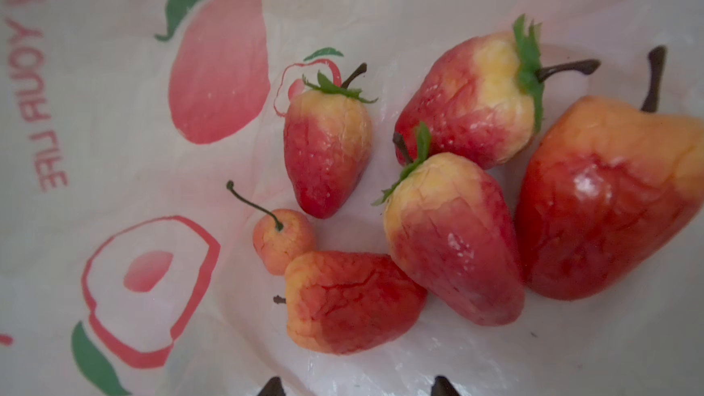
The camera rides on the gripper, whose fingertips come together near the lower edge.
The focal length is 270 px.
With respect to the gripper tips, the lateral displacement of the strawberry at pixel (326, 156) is 1.5 cm to the left.
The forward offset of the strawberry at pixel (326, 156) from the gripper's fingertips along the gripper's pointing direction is 9.4 cm.
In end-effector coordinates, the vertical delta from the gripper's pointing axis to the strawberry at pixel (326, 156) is 5.6 cm up.
